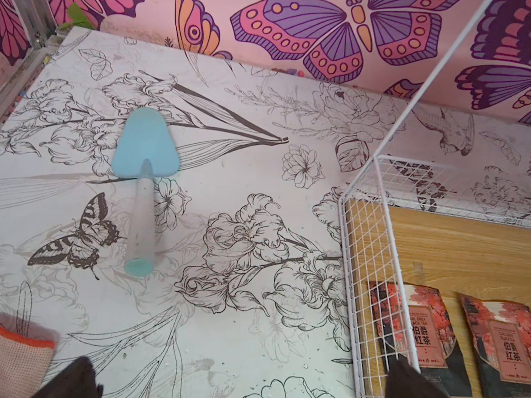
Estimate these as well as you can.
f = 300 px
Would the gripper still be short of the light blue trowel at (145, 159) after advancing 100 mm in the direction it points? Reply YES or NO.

YES

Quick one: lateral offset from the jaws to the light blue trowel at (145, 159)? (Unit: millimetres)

left: 108 mm

